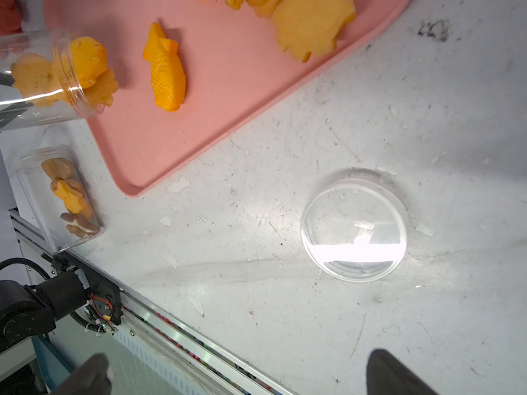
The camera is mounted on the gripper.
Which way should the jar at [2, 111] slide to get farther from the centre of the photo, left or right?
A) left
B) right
A) left
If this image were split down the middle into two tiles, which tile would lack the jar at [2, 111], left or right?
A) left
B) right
B) right
